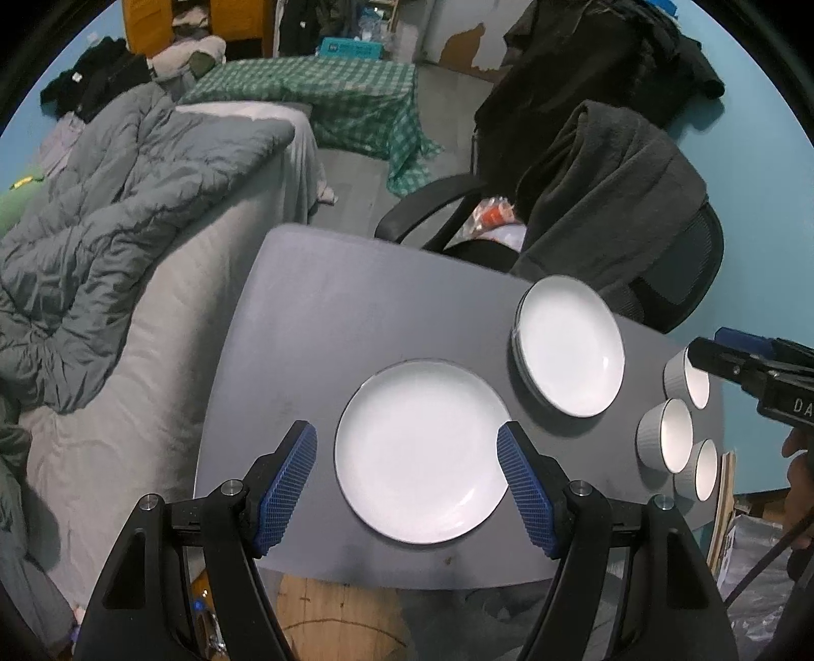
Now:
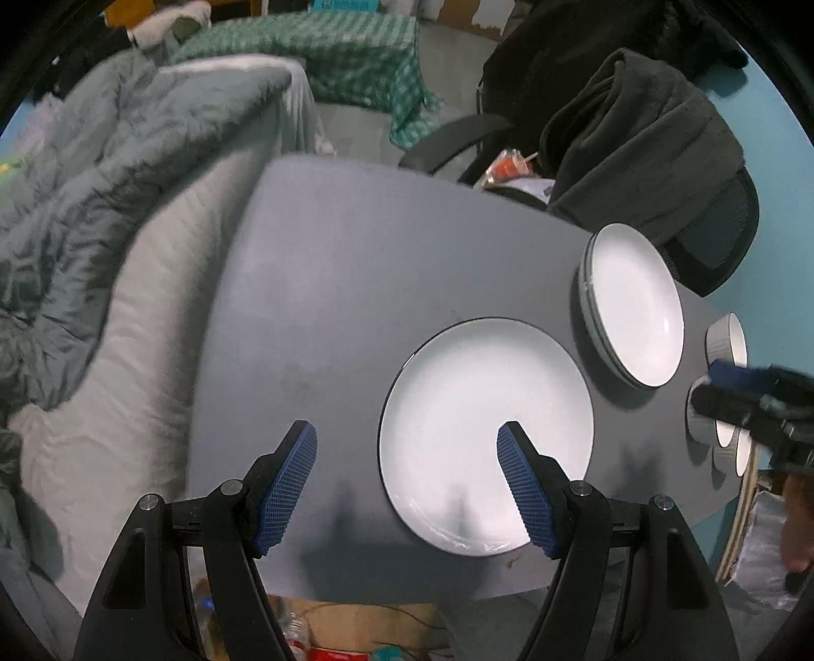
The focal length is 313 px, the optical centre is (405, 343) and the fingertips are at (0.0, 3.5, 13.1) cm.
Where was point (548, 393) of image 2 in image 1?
[474, 422]
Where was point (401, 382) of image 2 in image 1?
[351, 409]
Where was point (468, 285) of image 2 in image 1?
[414, 334]
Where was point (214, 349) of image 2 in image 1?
[223, 376]
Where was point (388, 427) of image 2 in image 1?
[340, 441]
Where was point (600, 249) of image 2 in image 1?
[533, 301]
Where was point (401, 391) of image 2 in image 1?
[351, 416]
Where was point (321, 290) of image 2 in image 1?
[303, 334]
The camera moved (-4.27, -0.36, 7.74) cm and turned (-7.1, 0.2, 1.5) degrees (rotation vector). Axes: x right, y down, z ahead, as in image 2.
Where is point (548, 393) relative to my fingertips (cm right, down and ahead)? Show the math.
In image 1: (474, 422)
Lens distortion: too large to triangulate
Depth by eye: about 22.9 cm
Right of the camera: about 11.4 cm
Down from the camera: about 4.0 cm
From the fingertips = (right, down, depth) - fingertips = (11.4, 4.0, 22.9) - (0.0, 3.5, 13.1) = (11.4, 0.5, 9.8) cm
Would the fingertips close on that exact spot? no
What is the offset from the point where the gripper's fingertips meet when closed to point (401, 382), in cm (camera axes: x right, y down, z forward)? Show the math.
In image 1: (351, 409)
Lens distortion: small
Corrected for the turn = (351, 409) rotated by (7.1, -0.2, -1.5) degrees = (352, 371)
Parallax in x = 352 - 401 = -49 px
Pixels from centre = 352 - 405 = -53 px
Depth = (focal length * move right - pixels from centre * move ahead) / parallax = (313 * (-4.27) - (-53) * 7.74) / (-49) = (-1336.51 - (-410.22)) / (-49) = -926.29 / (-49) = 18.9 cm
Right of the camera = (x - centre x) * depth / focal length = (401 - 405) * 18.9 / 313 = -0.2 cm
Down from the camera = (y - centre y) * depth / focal length = (382 - 343) * 18.9 / 313 = 2.4 cm
From the fingertips = (right, down, depth) - fingertips = (-0.2, 2.4, 18.9) - (0.0, 3.5, 13.1) = (-0.2, -1.1, 5.8) cm
Would the fingertips close on that exact spot? no
